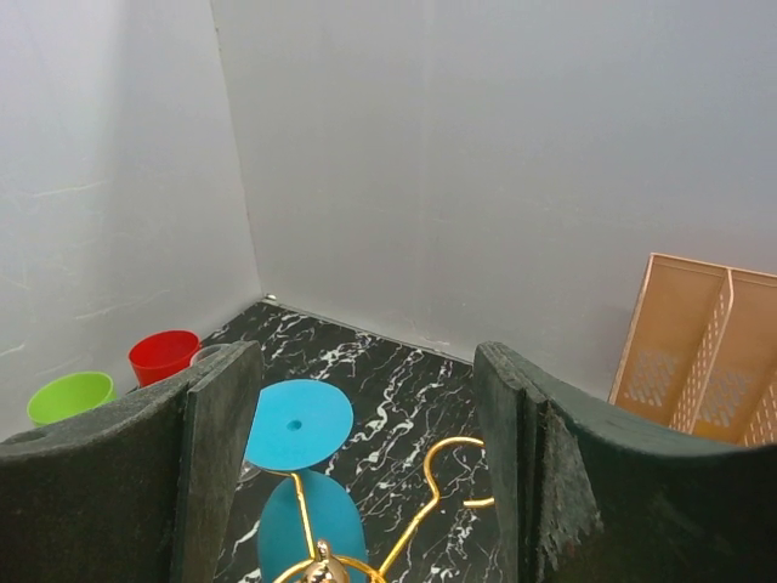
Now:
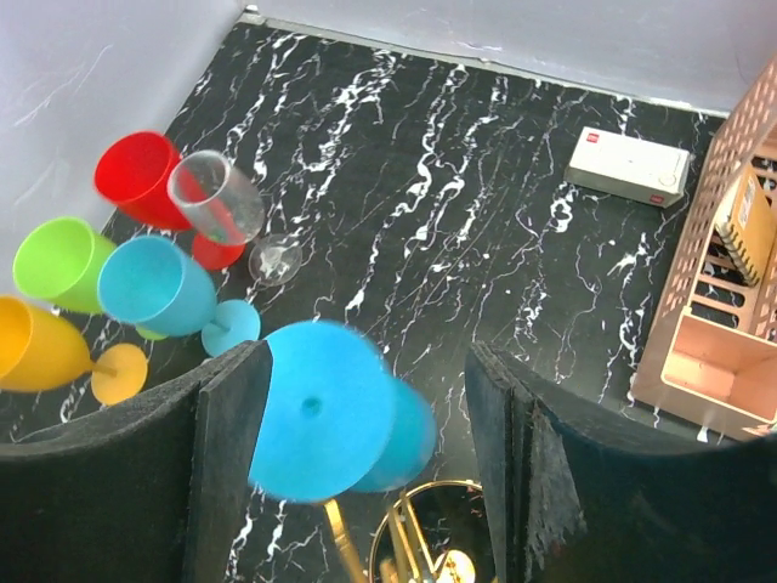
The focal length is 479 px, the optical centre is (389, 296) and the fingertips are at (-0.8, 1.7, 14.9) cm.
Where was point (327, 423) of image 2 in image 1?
[305, 434]
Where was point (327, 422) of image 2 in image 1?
[305, 434]
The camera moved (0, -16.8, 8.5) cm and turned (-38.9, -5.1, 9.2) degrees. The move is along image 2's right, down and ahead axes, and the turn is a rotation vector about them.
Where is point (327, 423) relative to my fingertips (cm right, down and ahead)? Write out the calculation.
Same point in image 1: (305, 434)
Lens distortion: small
With the camera's turn undone = (305, 434) rotated by (38.9, 5.1, -9.2) degrees = (344, 105)
Disparity in y = 105 - 423 = -318 px
Pixels from centre = 105 - 296 = -191 px
Depth = (focal length * move down - pixels from centre * move ahead) / disparity = (479 * (-16.8) - (-191) * 8.5) / (-318) = (-8047.2 - (-1623.5)) / (-318) = -6423.7 / (-318) = 20.2 cm
Right of the camera = (x - centre x) * depth / focal length = (327 - 389) * 20.2 / 479 = -2.6 cm
Down from the camera = (y - centre y) * depth / focal length = (423 - 296) * 20.2 / 479 = 5.4 cm
From the fingertips = (right, down, depth) - fingertips = (-2.6, 5.4, 20.2) - (-0.8, 1.7, 14.9) = (-1.8, 3.7, 5.3) cm
Between the fingers? no
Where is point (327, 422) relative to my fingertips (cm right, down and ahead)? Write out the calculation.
Same point in image 1: (305, 434)
Lens distortion: small
With the camera's turn undone = (305, 434) rotated by (38.9, 5.1, -9.2) degrees = (344, 105)
Disparity in y = 105 - 422 = -317 px
Pixels from centre = 105 - 296 = -191 px
Depth = (focal length * move down - pixels from centre * move ahead) / disparity = (479 * (-16.8) - (-191) * 8.5) / (-317) = (-8047.2 - (-1623.5)) / (-317) = -6423.7 / (-317) = 20.3 cm
Right of the camera = (x - centre x) * depth / focal length = (327 - 389) * 20.3 / 479 = -2.6 cm
Down from the camera = (y - centre y) * depth / focal length = (422 - 296) * 20.3 / 479 = 5.3 cm
From the fingertips = (right, down, depth) - fingertips = (-2.6, 5.3, 20.3) - (-0.8, 1.7, 14.9) = (-1.8, 3.6, 5.4) cm
Between the fingers? no
